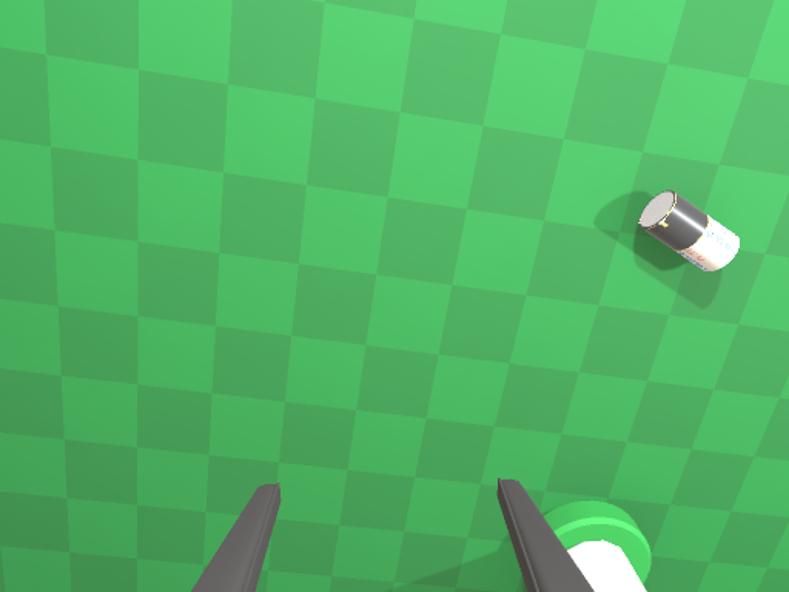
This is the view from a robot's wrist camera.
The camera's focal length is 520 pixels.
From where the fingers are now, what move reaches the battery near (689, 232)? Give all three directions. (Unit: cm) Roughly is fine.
17 right, then 4 up, then 17 forward
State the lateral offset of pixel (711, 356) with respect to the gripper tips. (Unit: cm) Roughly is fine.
22 right
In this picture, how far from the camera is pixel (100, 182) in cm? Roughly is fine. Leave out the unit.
30
